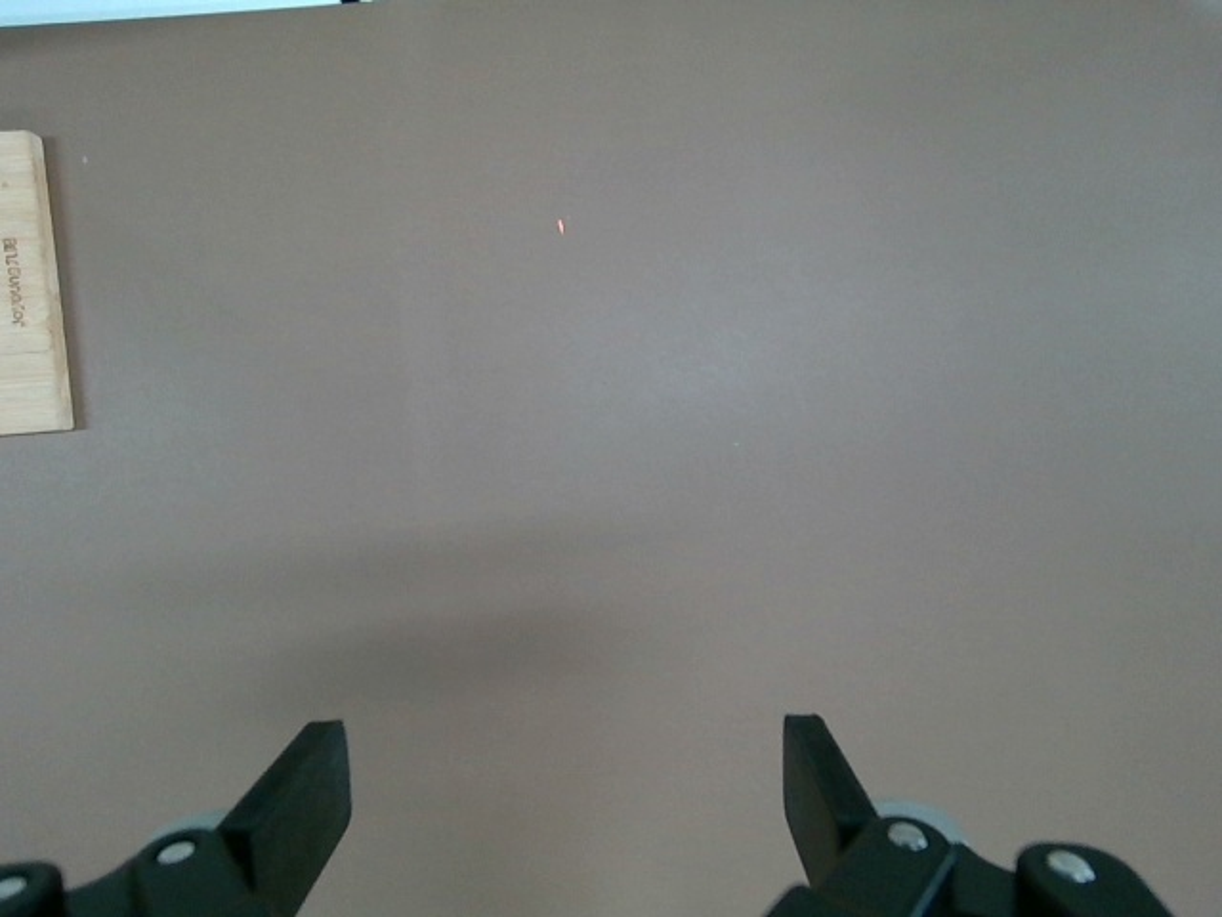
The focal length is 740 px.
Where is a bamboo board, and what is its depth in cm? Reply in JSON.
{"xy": [35, 400], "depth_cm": 59.3}
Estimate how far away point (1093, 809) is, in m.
0.646
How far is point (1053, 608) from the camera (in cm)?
63.7
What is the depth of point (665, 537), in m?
0.628
